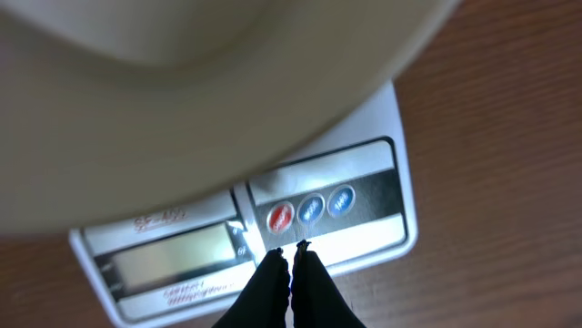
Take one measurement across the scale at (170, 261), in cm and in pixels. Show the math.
Physical size ≈ 15.2 cm
Edges: (103, 305), (407, 163)
Size in the image = √((407 - 103)² + (305 - 163)²) = 336 px
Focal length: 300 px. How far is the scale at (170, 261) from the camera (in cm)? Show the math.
Distance = focal length · physical size / size in the image = 300 · 15.2 / 336 = 13.6 cm
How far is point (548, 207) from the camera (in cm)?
16.2
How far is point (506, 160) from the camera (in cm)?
15.7
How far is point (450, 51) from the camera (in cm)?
14.8
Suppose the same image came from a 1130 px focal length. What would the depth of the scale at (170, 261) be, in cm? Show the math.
Distance = focal length · physical size / size in the image = 1130 · 15.2 / 336 = 51.1 cm
